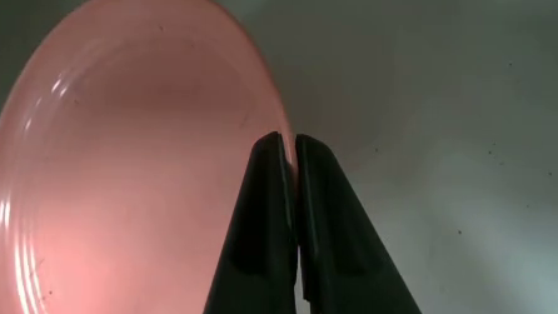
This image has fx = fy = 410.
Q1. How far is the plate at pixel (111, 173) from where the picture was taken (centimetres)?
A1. 18.1cm

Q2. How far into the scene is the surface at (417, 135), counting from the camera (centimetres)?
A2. 22.1cm

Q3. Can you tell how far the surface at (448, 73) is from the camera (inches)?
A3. 9.3in

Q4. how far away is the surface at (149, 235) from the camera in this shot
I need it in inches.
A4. 6.8in

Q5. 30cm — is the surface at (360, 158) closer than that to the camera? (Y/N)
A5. Y

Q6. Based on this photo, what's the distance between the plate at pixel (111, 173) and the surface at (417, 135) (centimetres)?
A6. 15.6cm

